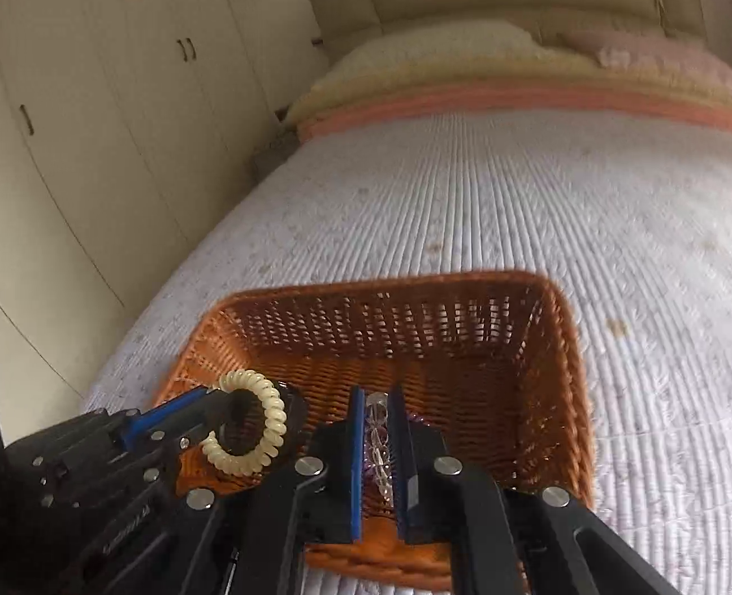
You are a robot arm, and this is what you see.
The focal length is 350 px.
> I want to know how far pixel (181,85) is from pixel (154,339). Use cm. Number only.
136.6
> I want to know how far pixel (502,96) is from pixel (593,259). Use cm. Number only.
73.9
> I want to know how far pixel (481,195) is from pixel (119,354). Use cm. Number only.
56.9
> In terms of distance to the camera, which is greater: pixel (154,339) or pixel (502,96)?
pixel (502,96)
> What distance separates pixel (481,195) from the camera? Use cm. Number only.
45.1
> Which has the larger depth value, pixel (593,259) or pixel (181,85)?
pixel (181,85)
